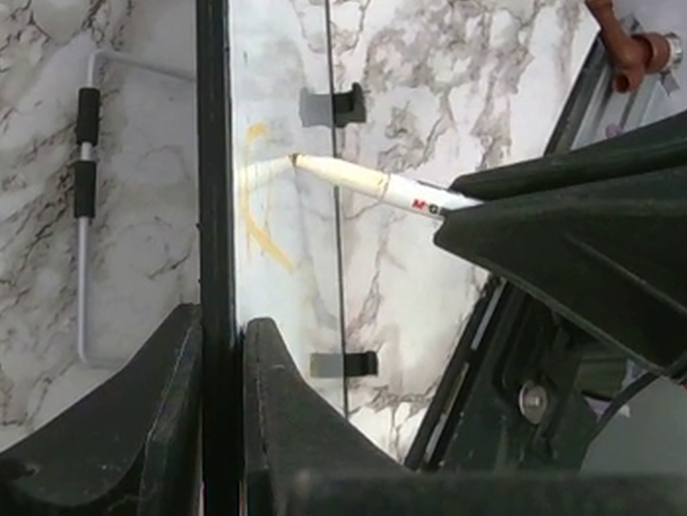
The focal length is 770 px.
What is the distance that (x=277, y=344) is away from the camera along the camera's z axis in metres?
0.123

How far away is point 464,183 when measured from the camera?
0.251m

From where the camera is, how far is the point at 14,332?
0.321 m

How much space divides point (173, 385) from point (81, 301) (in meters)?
0.259

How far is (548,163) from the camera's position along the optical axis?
9.55 inches

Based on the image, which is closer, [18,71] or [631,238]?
[631,238]

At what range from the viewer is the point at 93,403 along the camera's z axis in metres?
0.095

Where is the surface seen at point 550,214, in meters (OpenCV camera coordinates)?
(0.059, -0.013, 0.229)

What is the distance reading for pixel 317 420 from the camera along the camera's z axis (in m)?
0.093

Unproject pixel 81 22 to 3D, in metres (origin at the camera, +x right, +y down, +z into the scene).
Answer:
(-0.129, -0.116, 0.363)

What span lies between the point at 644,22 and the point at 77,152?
58.1cm

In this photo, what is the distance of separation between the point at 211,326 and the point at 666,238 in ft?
0.471

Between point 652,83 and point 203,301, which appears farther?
point 652,83

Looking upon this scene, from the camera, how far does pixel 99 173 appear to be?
35.9 centimetres

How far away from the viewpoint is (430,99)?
0.540 meters

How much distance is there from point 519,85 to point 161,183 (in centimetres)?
33.9

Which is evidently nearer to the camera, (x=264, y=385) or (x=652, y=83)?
(x=264, y=385)

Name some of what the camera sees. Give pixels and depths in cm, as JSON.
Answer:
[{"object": "black sleeve", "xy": [85, 179], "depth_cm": 35.0}]
